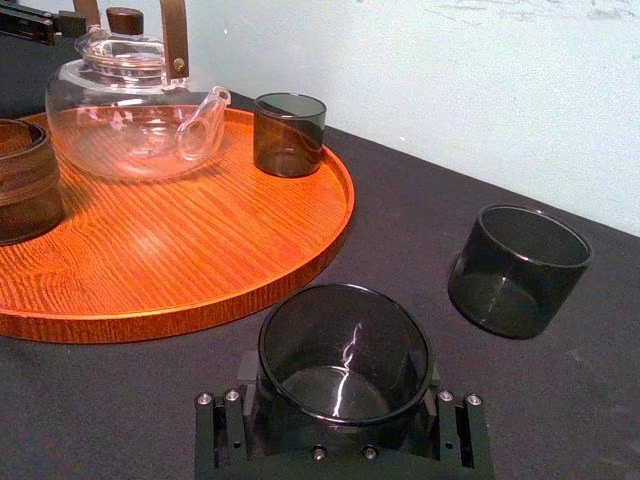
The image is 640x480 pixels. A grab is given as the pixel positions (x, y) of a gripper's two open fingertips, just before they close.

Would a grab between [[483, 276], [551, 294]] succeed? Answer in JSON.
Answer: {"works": false, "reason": "too_narrow"}

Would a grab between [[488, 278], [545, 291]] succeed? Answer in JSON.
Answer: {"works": false, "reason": "too_narrow"}

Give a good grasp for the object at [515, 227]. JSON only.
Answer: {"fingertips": [[450, 240], [587, 303]]}

